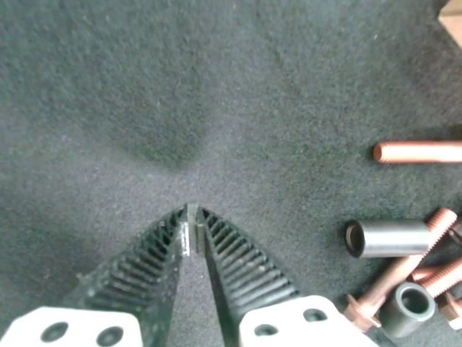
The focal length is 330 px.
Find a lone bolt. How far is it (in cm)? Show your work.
Position in the image: (419, 152)
Endpoints: (417, 140), (417, 163)
Apparent span = 163 − 140 = 23 px
Actual span ≈ 1.0 cm
Depth = focal length × actual span ÷ apparent span = 330 × 1.0 ÷ 23 = 14.3 cm
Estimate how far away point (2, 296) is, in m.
0.159
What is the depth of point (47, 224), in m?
0.152
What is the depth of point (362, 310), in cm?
17.8
